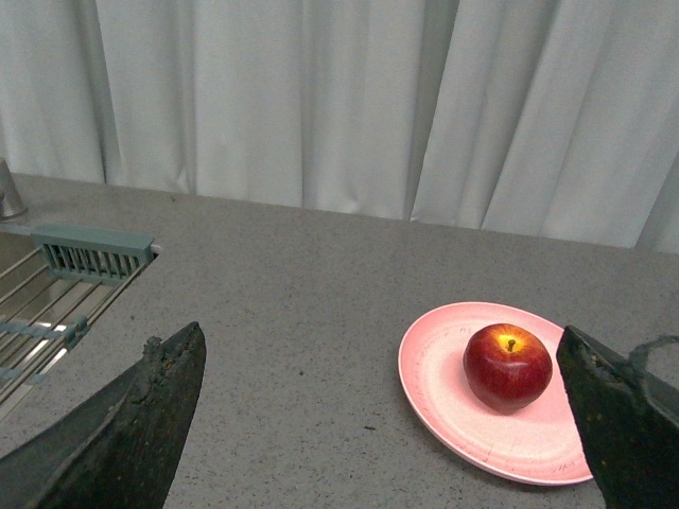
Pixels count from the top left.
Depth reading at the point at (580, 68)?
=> 58.5 centimetres.
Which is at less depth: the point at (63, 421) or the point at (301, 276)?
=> The point at (63, 421).
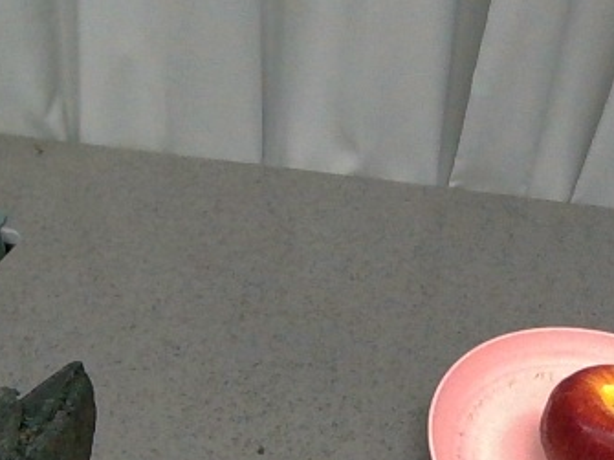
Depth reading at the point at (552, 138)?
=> 72.4 centimetres.
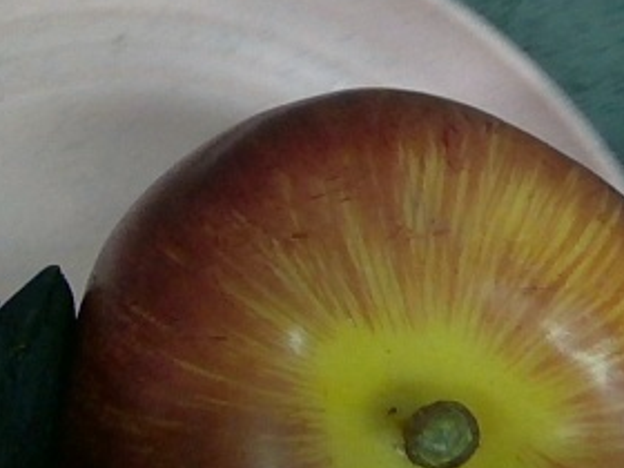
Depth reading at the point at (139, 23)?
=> 18.5 centimetres.
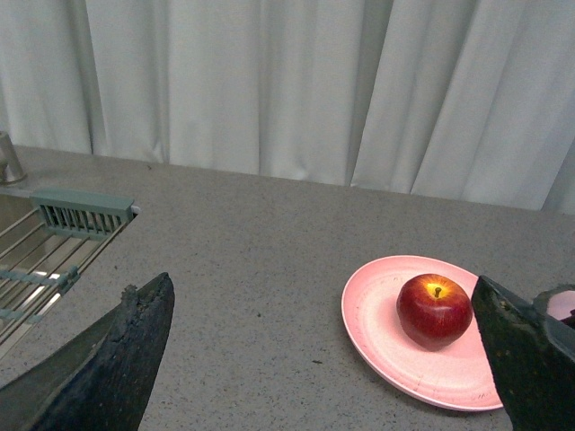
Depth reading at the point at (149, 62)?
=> 70.8 centimetres.
